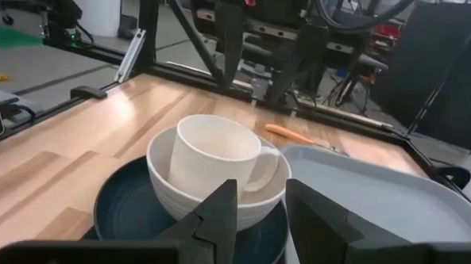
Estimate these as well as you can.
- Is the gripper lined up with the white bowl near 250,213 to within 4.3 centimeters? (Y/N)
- N
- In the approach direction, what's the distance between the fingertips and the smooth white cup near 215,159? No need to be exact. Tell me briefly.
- 11 centimeters or so.
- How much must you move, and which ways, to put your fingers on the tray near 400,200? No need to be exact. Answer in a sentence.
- It's 27 centimeters to the right, 19 centimeters down and 28 centimeters forward.
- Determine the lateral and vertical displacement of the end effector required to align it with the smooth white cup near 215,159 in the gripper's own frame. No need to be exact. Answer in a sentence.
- Aligning the claw with the smooth white cup near 215,159 in the gripper frame takes 3 centimeters to the left and 3 centimeters down.
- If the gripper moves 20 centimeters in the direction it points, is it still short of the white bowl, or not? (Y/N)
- N
